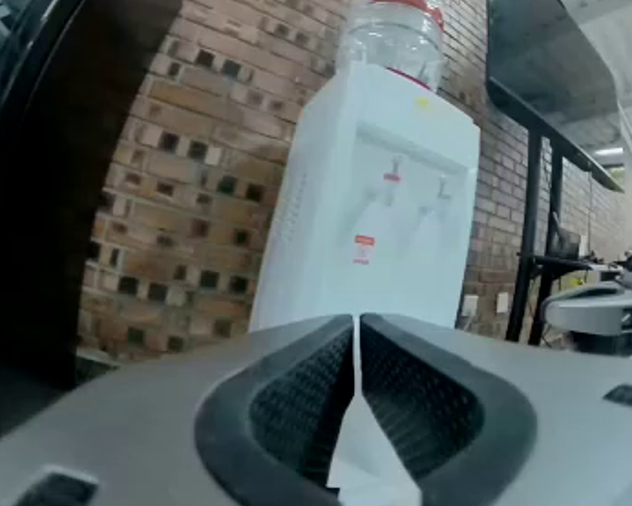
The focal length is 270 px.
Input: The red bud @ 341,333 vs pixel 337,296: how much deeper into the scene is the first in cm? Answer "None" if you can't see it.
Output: None
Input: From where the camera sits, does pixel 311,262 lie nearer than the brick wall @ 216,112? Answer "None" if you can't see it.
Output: Yes
